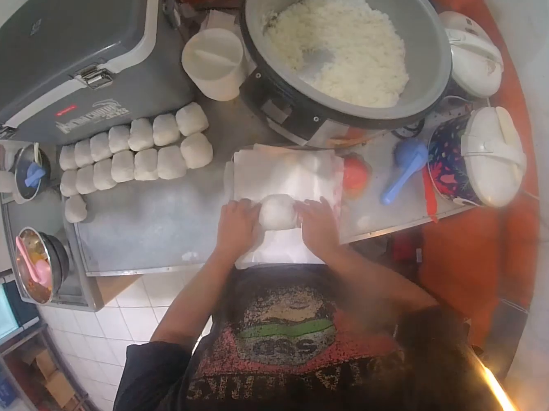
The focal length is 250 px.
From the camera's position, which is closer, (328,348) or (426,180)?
(328,348)

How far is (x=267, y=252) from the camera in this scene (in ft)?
2.083

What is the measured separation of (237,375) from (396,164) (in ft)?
2.113

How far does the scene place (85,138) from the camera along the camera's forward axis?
552 millimetres

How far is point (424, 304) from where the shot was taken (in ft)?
1.160

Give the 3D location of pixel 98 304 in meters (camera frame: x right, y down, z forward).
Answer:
(-0.616, 0.356, 0.672)

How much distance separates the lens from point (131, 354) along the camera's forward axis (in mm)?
312

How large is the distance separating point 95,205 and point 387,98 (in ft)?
2.712

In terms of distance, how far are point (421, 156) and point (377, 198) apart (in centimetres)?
17.0

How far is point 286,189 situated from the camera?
0.631 m

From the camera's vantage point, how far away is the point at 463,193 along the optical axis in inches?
19.97

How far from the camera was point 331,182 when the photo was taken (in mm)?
610

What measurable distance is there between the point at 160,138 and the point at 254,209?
0.995ft

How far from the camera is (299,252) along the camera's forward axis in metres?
0.624

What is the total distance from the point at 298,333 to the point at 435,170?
1.842ft

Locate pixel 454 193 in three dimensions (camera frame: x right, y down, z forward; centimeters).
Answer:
(48.2, -2.6, 54.5)

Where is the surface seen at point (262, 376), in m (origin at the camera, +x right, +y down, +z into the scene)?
(-0.014, 0.180, 0.218)

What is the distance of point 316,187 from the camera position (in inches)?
24.53

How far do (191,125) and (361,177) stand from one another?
1.472ft
